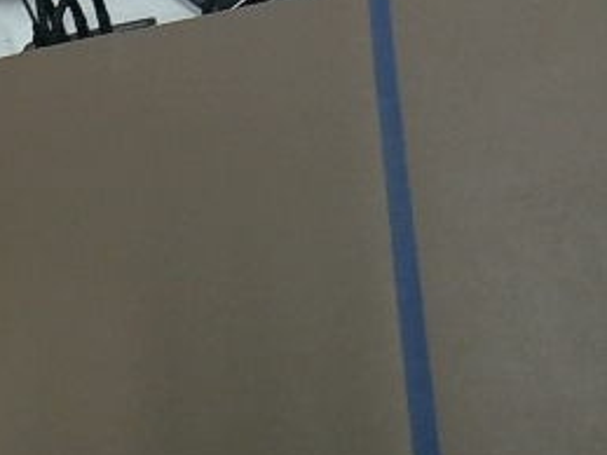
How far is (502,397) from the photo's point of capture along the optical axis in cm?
41.4

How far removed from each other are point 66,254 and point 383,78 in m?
0.168

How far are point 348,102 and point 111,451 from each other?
0.650 feet

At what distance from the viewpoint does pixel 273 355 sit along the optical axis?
1.449ft

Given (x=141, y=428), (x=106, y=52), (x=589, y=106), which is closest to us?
(x=141, y=428)

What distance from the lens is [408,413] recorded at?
0.416 m

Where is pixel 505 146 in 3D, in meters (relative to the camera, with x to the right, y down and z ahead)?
(0.084, -0.034, 0.484)

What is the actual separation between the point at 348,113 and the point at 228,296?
0.355 feet

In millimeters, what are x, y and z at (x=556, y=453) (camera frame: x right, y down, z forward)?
(88, 80, 398)

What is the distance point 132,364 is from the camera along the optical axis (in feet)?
1.476

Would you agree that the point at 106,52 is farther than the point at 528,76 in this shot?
Yes

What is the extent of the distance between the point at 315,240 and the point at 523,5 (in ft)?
0.509

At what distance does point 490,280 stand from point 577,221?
42mm

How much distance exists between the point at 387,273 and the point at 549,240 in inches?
2.51

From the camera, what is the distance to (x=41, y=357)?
461mm

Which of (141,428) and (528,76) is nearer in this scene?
(141,428)

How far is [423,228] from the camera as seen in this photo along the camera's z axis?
0.467 metres

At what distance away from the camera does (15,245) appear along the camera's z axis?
502 mm

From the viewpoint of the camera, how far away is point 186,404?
17.08 inches

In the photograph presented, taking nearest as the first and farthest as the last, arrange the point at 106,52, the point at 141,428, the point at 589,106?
the point at 141,428
the point at 589,106
the point at 106,52

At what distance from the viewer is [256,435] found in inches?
16.57

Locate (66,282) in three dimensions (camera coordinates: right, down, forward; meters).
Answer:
(-0.107, 0.025, 0.483)
